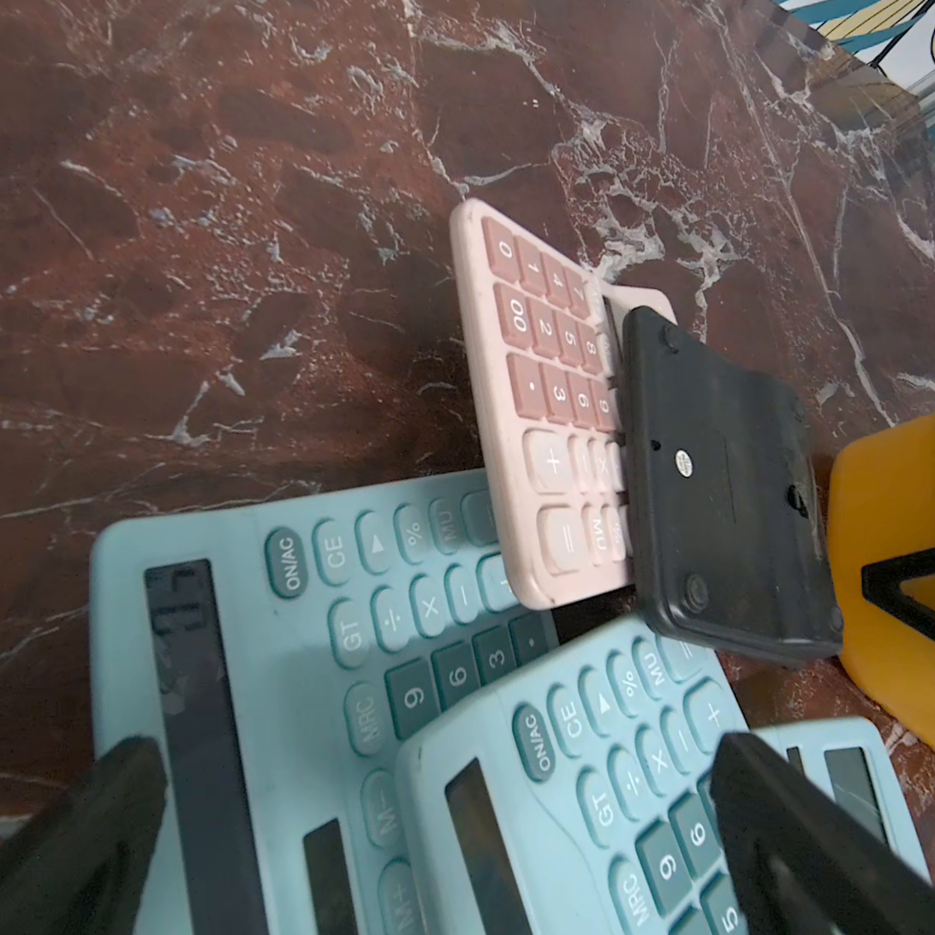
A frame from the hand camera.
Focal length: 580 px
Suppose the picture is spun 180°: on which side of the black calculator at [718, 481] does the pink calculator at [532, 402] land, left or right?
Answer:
Right.
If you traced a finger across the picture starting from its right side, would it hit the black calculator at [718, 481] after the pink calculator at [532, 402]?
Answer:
No.
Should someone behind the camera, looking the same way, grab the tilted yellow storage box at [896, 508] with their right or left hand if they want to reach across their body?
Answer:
Left.
